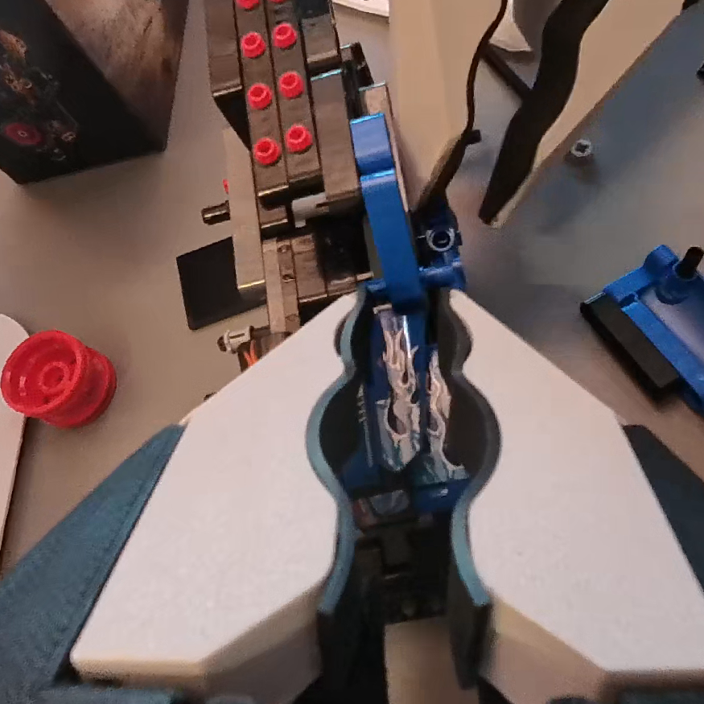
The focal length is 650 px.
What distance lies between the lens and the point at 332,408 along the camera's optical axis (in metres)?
0.10

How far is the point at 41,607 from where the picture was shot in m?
0.07

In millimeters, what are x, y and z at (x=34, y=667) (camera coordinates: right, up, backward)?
(-31, -31, -66)

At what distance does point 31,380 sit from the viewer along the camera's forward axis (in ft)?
0.79

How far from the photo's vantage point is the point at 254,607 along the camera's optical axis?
6.9 centimetres

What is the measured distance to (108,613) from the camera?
0.231 feet

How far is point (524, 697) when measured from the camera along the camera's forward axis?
69 millimetres

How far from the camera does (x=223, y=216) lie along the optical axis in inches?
7.98

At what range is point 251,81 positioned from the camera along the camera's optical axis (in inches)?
6.41

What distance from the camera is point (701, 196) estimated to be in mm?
212
